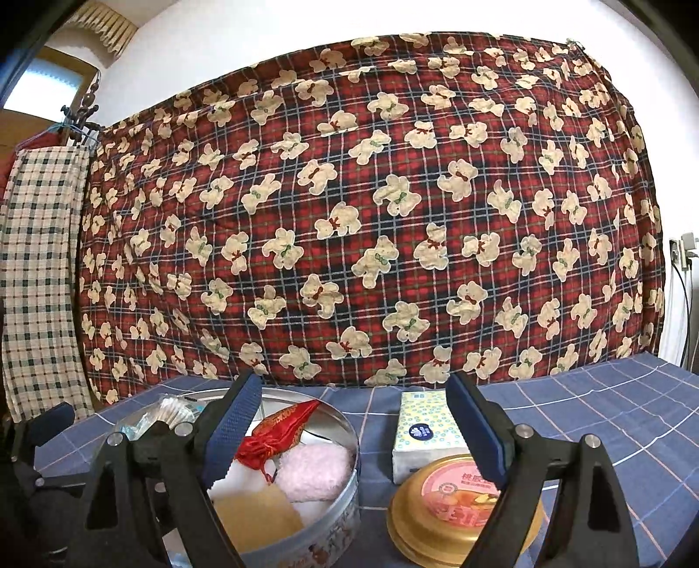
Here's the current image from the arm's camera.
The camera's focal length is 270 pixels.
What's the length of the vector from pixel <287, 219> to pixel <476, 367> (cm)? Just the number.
43.0
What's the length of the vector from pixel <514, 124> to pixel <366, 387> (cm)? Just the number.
57.7
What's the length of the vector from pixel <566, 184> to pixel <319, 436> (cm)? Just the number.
63.1
